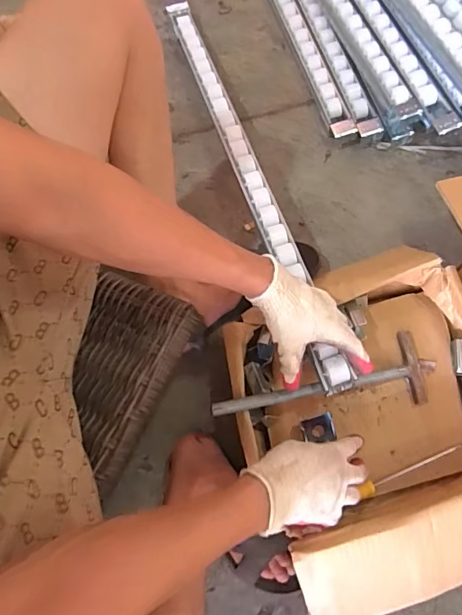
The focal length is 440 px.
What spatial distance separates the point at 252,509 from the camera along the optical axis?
437 millimetres

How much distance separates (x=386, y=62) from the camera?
28.63 inches

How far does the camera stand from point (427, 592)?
54.2 cm

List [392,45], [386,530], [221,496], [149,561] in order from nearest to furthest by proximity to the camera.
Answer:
1. [149,561]
2. [221,496]
3. [386,530]
4. [392,45]

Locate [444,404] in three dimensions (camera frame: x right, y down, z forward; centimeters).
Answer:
(31.1, 13.5, 60.3)

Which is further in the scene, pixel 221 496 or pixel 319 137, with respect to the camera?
pixel 319 137

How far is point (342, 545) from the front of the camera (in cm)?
51.4

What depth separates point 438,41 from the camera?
0.699 meters

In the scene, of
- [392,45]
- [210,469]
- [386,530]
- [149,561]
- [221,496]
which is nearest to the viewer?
[149,561]

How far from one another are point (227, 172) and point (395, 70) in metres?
0.358

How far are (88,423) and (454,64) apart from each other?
2.589ft

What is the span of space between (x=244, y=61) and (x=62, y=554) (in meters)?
0.893

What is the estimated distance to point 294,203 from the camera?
77.1cm

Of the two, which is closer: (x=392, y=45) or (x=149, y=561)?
(x=149, y=561)

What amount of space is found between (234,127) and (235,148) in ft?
0.141

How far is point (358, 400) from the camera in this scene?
62.5cm

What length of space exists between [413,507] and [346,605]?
0.458ft

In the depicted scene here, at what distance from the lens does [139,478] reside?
69.9cm

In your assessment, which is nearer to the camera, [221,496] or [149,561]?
[149,561]

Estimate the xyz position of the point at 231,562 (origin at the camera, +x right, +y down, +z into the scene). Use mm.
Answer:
(10, 343, 638)

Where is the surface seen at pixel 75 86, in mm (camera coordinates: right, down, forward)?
(-159, -240, 483)

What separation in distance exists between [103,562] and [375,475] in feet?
1.209

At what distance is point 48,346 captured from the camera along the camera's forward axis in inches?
18.26
